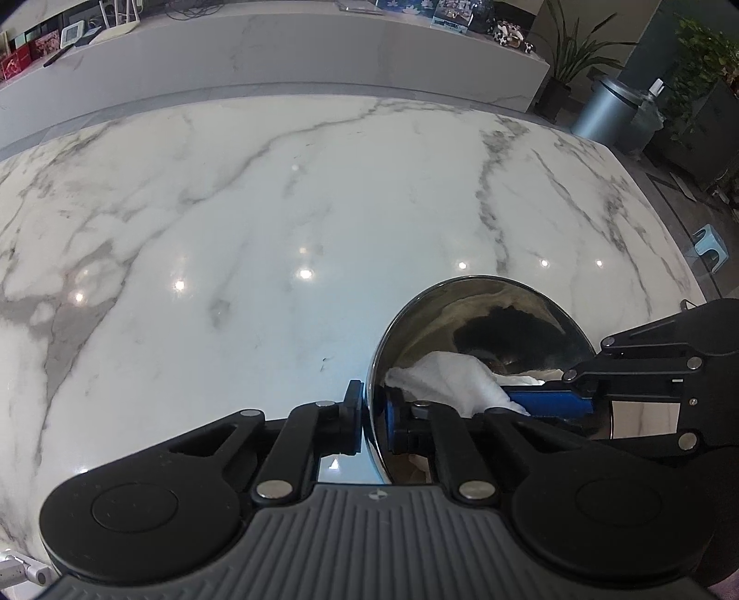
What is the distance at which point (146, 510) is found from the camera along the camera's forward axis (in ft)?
0.143

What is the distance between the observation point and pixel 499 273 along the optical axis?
265 millimetres

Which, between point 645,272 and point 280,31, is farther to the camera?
point 280,31

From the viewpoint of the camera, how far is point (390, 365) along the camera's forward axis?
6.09 inches

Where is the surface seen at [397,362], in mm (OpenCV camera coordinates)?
(10, 25, 159)

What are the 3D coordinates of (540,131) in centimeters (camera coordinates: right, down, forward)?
(24.9, -26.7, 43.0)

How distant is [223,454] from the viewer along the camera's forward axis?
0.070 m

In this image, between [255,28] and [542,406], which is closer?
[542,406]

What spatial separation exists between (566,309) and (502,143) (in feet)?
0.775

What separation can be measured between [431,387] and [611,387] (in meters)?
0.088

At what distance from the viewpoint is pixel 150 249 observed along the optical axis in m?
0.211

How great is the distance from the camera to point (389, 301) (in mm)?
231

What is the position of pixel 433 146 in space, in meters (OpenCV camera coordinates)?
(0.061, -0.172, 0.335)

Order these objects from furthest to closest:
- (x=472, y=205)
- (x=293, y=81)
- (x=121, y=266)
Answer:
(x=293, y=81), (x=472, y=205), (x=121, y=266)

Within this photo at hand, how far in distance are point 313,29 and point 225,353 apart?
123.5 cm

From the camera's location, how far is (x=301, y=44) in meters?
0.943

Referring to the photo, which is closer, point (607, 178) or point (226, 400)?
point (226, 400)

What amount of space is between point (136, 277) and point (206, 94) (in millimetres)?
1187

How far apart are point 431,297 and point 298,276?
10.2 centimetres

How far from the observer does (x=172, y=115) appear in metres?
0.291

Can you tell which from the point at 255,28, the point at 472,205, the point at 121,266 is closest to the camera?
the point at 121,266

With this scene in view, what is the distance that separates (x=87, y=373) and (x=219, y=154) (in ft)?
0.714

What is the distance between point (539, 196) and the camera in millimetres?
335
